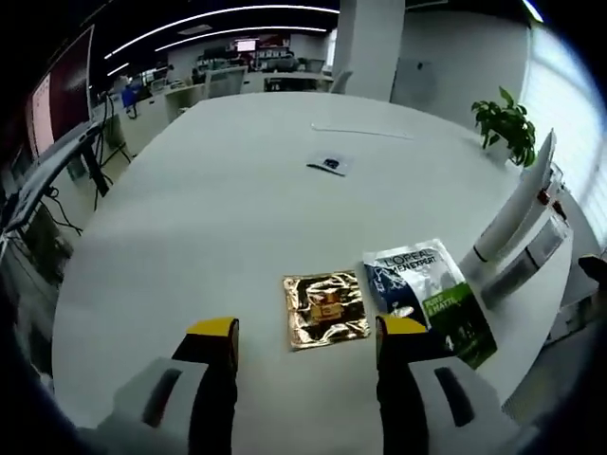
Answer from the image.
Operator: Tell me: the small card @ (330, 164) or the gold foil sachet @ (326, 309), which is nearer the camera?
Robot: the gold foil sachet
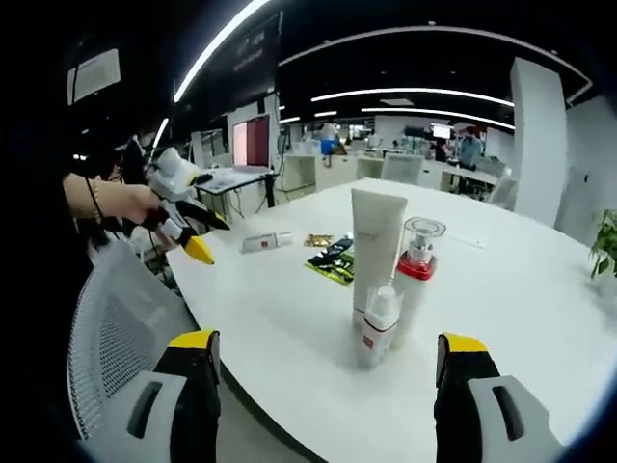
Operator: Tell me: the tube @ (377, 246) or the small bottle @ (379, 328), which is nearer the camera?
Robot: the small bottle
